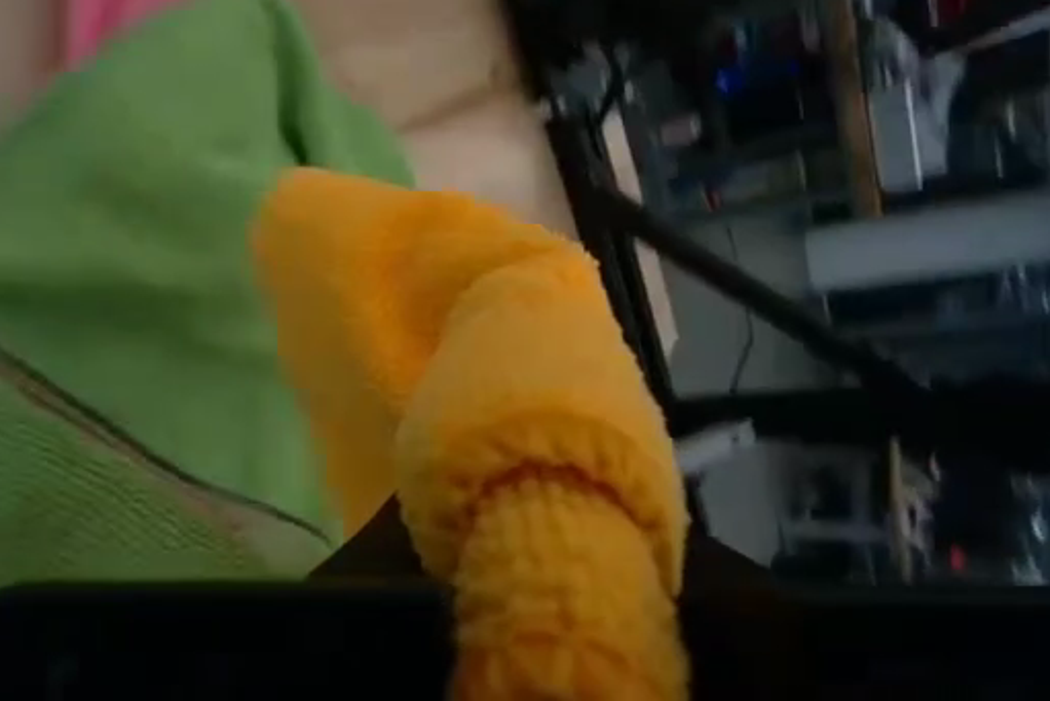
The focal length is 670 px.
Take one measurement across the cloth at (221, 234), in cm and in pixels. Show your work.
Actual size ≈ 16.5 cm
Edge pixels: (100, 412), (326, 83)
Size in the image = √((326 - 100)² + (412 - 83)²) = 399 px
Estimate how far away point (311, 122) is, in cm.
28.9
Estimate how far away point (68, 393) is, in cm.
23.1
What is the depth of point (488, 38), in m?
0.493
